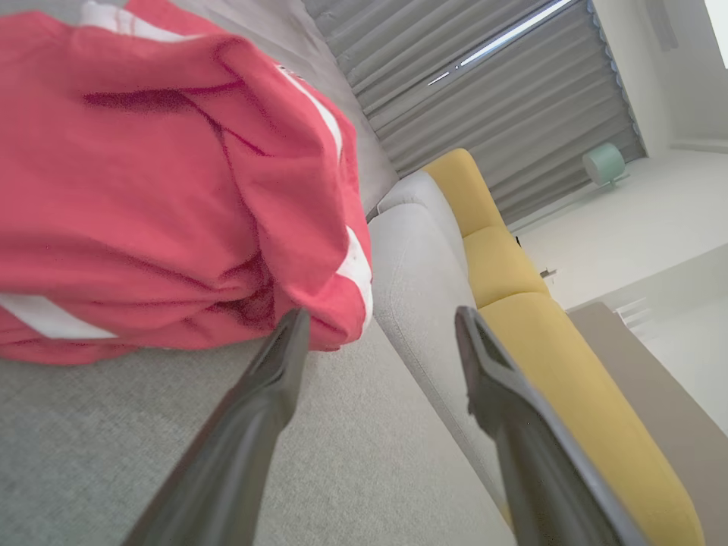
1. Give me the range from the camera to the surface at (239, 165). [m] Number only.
0.15
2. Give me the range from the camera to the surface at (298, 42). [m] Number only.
2.40
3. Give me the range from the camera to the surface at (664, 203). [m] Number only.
2.25
